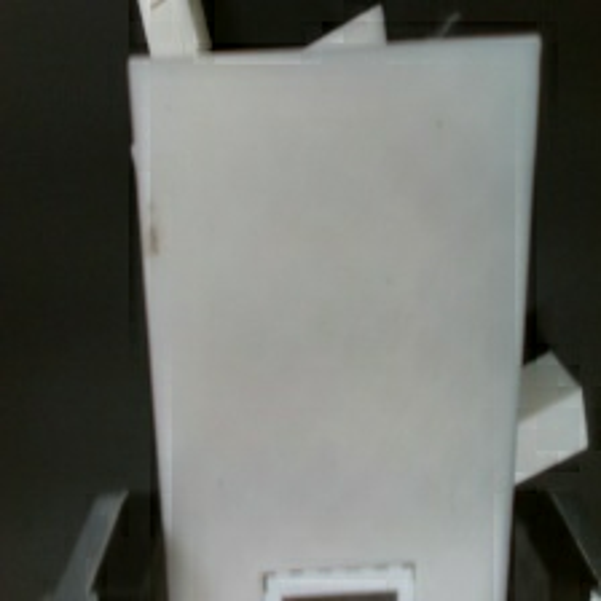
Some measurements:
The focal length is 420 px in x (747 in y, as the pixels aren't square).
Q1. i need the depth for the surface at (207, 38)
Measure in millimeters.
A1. 219 millimeters

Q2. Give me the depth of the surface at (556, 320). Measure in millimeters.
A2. 244 millimeters

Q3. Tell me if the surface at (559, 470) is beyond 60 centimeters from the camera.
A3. Nope

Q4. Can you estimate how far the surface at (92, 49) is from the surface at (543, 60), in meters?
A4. 0.234 meters

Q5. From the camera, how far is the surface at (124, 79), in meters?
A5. 0.224 meters

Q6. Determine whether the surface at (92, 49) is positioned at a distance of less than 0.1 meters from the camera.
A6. Nope

